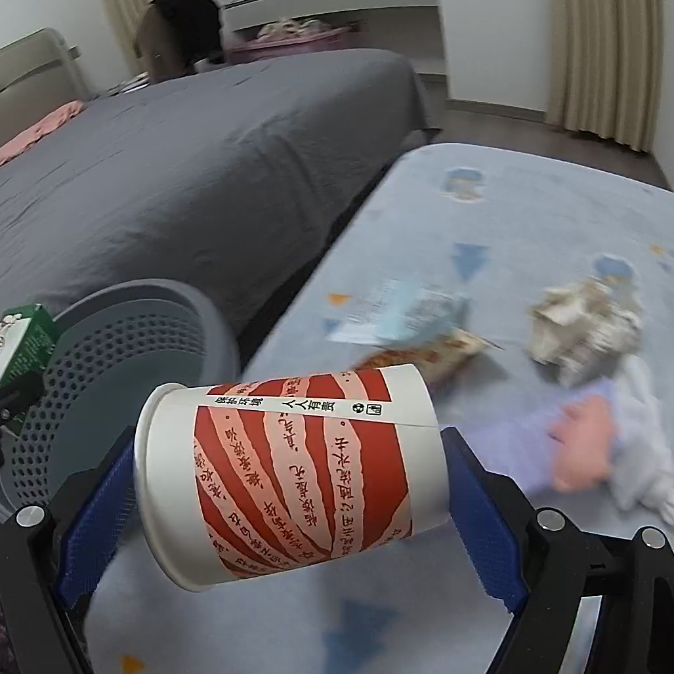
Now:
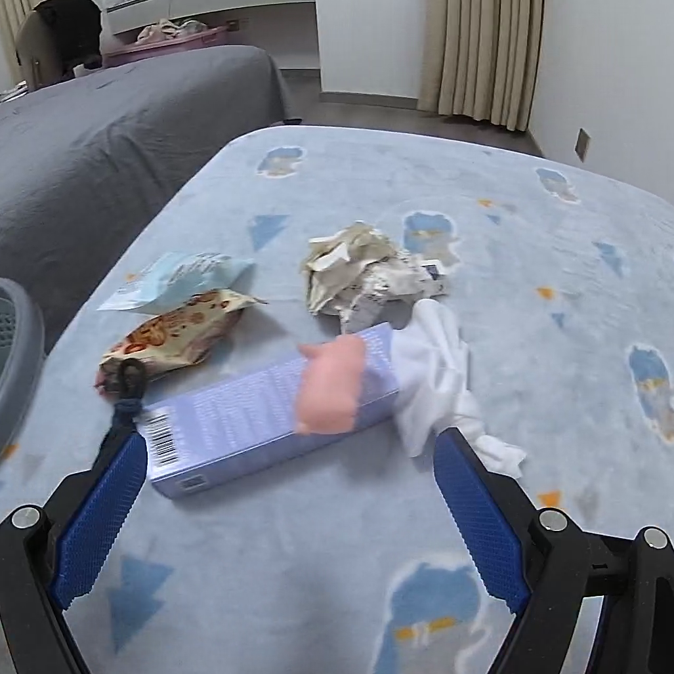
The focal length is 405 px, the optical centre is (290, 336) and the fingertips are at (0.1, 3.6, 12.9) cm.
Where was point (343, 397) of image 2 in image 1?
[599, 457]
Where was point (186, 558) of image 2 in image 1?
[413, 602]
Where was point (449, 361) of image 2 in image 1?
[655, 419]
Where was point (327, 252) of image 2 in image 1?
[558, 303]
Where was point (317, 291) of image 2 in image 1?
[547, 340]
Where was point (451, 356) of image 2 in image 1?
[655, 413]
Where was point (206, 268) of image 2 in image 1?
[440, 304]
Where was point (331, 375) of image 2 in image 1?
[591, 435]
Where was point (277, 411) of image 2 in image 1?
[528, 464]
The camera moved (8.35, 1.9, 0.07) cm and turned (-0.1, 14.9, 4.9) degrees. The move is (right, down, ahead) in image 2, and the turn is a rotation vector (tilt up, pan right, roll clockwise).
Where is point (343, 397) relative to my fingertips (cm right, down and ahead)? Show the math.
Same point in image 1: (599, 457)
Lens distortion: too large to triangulate
Depth by eye ~ 17.1 cm
Right of the camera = (x - centre x) * depth / focal length = (343 - 290) * 17.1 / 405 = 2.2 cm
Down from the camera = (y - centre y) * depth / focal length = (397 - 336) * 17.1 / 405 = 2.6 cm
Offset = (right, down, depth) - fingertips = (2.2, 2.6, 17.1) - (0.1, 3.6, 12.9) = (2.1, -1.0, 4.2) cm
Would closing now pinch that exact spot? no
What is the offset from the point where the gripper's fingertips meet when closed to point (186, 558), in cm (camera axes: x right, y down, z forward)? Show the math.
Same point in image 1: (413, 602)
Lens distortion: too large to triangulate
Depth by eye ~ 18.1 cm
Right of the camera ~ -5.4 cm
Down from the camera ~ 11.4 cm
Offset = (right, down, depth) - fingertips = (-5.4, 11.4, 18.1) - (0.1, 3.6, 12.9) = (-5.5, 7.8, 5.2) cm
Would closing now pinch that exact spot? no
